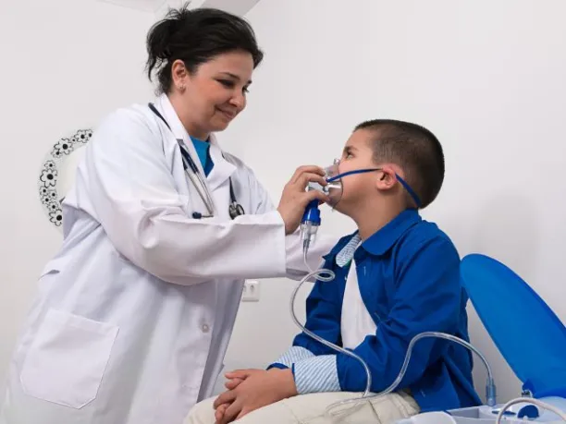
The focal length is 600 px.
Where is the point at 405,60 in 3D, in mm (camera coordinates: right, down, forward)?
(360, -445, 1753)

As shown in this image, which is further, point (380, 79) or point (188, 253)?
point (380, 79)

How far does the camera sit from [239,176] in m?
1.77

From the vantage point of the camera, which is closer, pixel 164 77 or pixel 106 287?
pixel 106 287

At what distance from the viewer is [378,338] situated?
1.05 m

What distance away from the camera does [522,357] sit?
85 cm

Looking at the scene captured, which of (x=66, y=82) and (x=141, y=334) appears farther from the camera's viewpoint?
(x=66, y=82)

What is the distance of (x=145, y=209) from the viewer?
1247 millimetres

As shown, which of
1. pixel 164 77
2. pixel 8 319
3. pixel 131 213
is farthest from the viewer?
pixel 8 319

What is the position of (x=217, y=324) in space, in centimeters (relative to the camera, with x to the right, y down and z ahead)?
(-17, 29, 154)

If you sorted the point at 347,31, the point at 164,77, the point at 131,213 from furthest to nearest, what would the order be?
the point at 347,31 → the point at 164,77 → the point at 131,213

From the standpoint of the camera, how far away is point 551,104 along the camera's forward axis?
129 cm

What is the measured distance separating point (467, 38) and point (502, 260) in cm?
58

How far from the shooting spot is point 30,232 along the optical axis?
2893 millimetres

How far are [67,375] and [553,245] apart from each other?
110 cm

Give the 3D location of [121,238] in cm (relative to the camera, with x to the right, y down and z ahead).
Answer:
(-36, 6, 132)

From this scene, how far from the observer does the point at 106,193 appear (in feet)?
4.29

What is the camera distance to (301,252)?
1.47 meters

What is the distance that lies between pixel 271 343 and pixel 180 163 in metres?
1.06

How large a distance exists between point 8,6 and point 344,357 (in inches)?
106

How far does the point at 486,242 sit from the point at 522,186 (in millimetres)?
168

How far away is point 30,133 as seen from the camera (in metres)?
2.92

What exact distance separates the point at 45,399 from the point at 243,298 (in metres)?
1.25
